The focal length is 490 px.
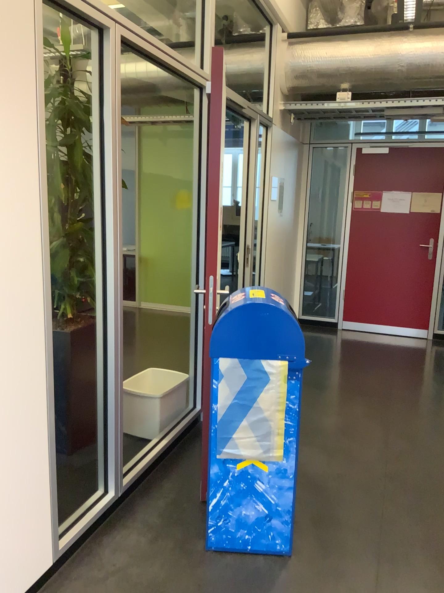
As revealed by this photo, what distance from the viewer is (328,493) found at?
2.52m

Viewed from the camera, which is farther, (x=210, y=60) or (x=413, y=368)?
(x=413, y=368)

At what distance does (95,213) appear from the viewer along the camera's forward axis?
256 centimetres

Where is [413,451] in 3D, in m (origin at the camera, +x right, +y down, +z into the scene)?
(1.16, 0.97, 2.97)

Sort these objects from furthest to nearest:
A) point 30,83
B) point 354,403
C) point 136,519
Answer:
point 354,403, point 136,519, point 30,83

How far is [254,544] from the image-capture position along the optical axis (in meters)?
2.06

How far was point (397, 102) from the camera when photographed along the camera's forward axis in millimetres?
4246

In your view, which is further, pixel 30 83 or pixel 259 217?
pixel 259 217

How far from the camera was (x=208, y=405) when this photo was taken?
6.66ft

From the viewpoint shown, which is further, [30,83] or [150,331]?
[150,331]

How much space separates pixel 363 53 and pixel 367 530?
12.0 ft

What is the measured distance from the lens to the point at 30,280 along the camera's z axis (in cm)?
160

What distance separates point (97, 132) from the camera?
249 cm

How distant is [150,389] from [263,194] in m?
2.38

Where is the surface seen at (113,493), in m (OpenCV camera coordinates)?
(-0.50, 0.93, 2.27)

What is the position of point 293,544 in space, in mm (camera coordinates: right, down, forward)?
(315, 1103, 2143)

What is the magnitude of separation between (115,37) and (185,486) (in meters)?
2.11

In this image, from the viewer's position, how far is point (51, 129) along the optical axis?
2729 mm

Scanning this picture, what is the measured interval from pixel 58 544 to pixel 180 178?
6.61 ft

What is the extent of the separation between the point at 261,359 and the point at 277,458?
1.40ft

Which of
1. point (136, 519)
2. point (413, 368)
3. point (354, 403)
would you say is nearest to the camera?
point (136, 519)

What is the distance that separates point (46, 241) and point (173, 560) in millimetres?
1381

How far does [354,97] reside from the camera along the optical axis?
4344 millimetres
